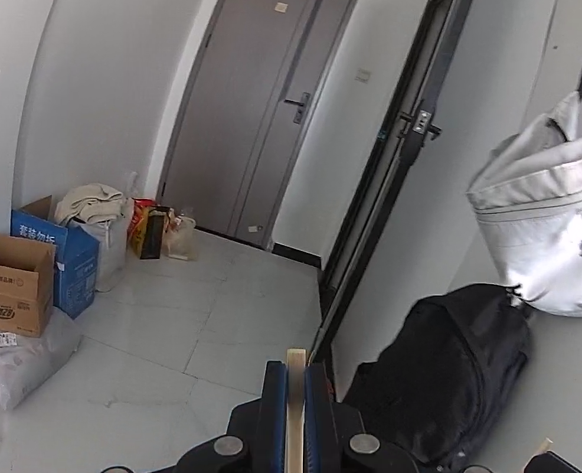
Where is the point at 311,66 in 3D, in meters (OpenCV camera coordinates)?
(0.132, -1.105, 2.172)

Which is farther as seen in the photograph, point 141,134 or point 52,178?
point 141,134

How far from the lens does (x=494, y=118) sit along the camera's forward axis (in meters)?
0.744

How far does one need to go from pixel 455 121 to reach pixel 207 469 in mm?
1097

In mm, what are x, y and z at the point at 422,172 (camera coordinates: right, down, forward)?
(425, -217, 1119)

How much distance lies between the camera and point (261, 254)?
94.92 inches

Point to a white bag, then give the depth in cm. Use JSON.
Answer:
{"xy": [571, 212], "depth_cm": 26.1}

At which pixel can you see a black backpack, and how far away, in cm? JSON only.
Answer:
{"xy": [446, 378], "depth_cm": 41.3}

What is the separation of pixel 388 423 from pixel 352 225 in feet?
5.900

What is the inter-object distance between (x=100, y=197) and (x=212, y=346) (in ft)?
2.359

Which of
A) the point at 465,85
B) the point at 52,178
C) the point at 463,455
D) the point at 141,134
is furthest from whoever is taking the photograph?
the point at 141,134

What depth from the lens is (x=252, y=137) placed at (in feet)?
7.643

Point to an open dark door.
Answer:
(400,148)

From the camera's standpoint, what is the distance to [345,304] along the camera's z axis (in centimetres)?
97.8

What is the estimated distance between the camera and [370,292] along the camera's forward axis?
4.128 feet

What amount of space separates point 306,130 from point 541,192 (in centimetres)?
212.4

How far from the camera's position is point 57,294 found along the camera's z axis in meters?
1.032

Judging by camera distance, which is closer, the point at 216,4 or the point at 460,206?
the point at 460,206

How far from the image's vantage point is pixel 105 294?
4.532 ft

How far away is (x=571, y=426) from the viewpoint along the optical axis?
29.2cm

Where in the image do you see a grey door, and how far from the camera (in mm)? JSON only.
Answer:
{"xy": [258, 118], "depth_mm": 2291}
